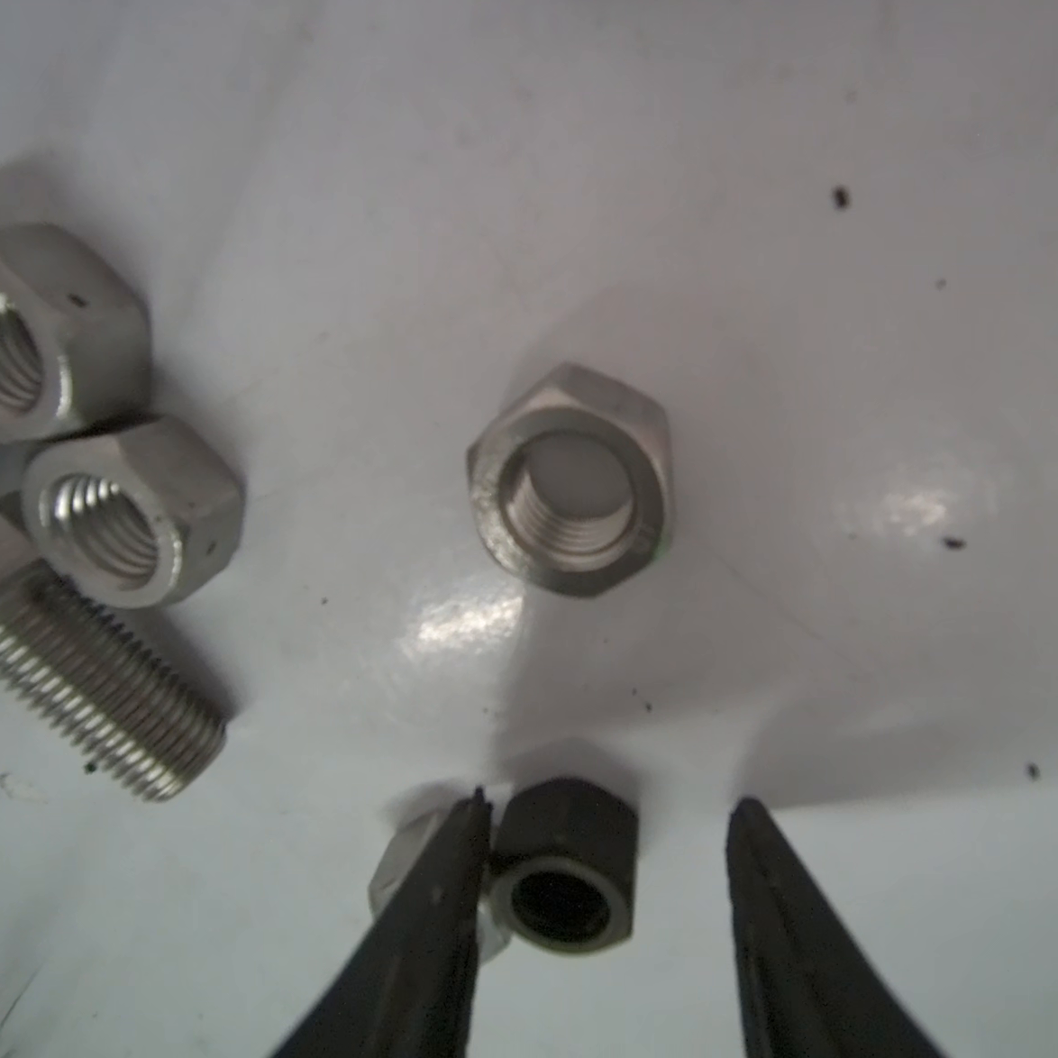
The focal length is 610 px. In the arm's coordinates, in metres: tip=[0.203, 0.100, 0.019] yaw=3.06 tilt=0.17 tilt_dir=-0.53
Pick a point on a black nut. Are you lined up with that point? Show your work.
Black nut: at (568, 826)
Spot straight below the gripper: (597, 835)
Error right in the image: about -0.005 m
Error up in the image: about 0.002 m
Image right, in the arm's axes = (cos(yaw), sin(yaw)) = (cos(3.06), sin(3.06)) = (-0.997, 0.082)
Image up, in the arm's axes = (-sin(yaw), cos(yaw)) = (-0.082, -0.997)
Move = error right * image right + error up * image up = -0.005 * (-0.997, 0.082) + 0.002 * (-0.082, -0.997) = (0.005, -0.002) m
New position = tip + move = (0.203, 0.100) + (0.005, -0.002) = (0.208, 0.098) m
Distance to move = sqrt(0.005^2 + (-0.002)^2) = 0.005 m
Lined up (within 0.02 m)? 0.005 < 0.02, so yes
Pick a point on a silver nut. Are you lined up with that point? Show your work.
Silver nut: at (51, 308)
Spot straight below the gripper: (597, 835)
Error right in the image: about -0.065 m
Error up in the image: about 0.074 m
Image right, in the arm's axes = (cos(yaw), sin(yaw)) = (cos(3.06), sin(3.06)) = (-0.997, 0.082)
Image up, in the arm's axes = (-sin(yaw), cos(yaw)) = (-0.082, -0.997)
Move = error right * image right + error up * image up = -0.065 * (-0.997, 0.082) + 0.074 * (-0.082, -0.997) = (0.059, -0.079) m
New position = tip + move = (0.203, 0.100) + (0.059, -0.079) = (0.262, 0.021) m
Distance to move = sqrt(0.059^2 + (-0.079)^2) = 0.099 m
Lined up (within 0.02 m)? 0.099 >= 0.02, so no
